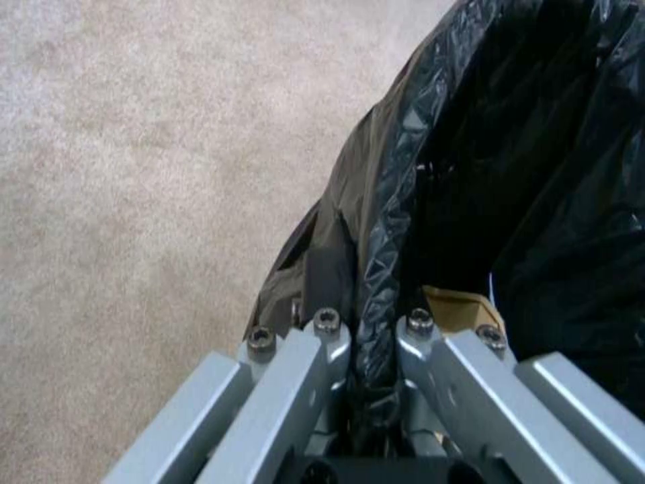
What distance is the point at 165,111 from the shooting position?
2.093 ft

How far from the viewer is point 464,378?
7.7 cm

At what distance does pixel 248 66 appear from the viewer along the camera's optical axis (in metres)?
0.772

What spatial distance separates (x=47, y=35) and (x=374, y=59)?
76.5cm

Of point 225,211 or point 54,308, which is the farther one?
point 225,211

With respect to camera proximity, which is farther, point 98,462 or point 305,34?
point 305,34

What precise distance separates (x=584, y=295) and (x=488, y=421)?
0.566 feet

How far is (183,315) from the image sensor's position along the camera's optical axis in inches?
18.73

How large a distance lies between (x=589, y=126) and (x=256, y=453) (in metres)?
0.189

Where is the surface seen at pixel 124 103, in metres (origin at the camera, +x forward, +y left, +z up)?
(0.617, 0.373, 0.193)

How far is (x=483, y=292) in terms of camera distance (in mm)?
232

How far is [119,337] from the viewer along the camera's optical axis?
43.9 cm

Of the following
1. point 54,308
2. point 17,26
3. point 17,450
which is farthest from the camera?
point 17,26

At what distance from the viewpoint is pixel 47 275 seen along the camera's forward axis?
0.447m

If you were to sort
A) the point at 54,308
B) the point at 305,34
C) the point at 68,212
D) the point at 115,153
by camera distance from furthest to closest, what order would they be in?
the point at 305,34, the point at 115,153, the point at 68,212, the point at 54,308

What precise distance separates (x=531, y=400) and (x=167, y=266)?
1.693ft

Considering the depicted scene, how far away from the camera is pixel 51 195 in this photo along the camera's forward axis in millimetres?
497

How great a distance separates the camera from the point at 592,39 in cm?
13.4

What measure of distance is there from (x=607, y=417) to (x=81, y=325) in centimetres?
52.9

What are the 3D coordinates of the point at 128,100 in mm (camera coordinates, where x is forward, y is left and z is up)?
(622, 369, 199)

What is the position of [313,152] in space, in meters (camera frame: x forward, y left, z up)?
(0.706, 0.018, 0.141)

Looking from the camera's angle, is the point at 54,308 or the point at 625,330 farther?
the point at 54,308

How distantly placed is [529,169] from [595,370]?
0.102 m
